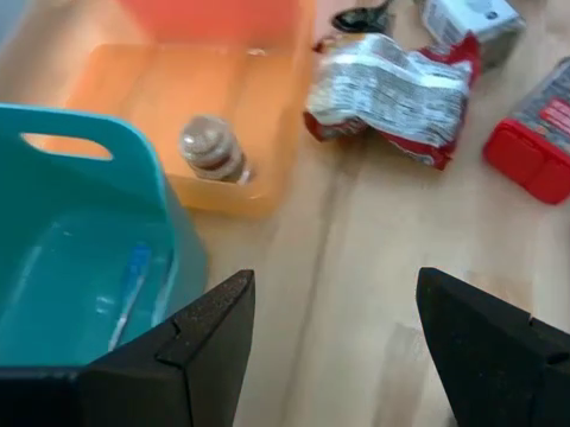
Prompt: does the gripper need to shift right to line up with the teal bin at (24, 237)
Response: No

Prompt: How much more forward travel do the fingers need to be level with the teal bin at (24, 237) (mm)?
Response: 187 millimeters

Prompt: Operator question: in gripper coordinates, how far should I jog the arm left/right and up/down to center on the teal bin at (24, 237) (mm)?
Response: Left 236 millimeters / down 66 millimeters

